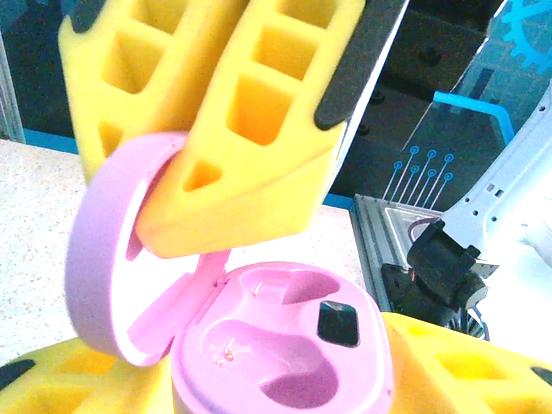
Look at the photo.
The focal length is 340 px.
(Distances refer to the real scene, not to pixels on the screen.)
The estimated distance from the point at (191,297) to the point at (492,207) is 0.36 meters.
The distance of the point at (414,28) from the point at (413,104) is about 0.02 meters.
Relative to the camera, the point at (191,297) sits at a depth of 0.08 meters.
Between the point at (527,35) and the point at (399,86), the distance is 0.63 meters.
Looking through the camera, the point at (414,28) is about 0.09 meters away.
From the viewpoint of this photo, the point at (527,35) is 0.55 meters away.
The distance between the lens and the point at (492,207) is 0.34 meters.
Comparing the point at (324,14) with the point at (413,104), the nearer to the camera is the point at (324,14).
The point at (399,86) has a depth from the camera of 0.10 meters.
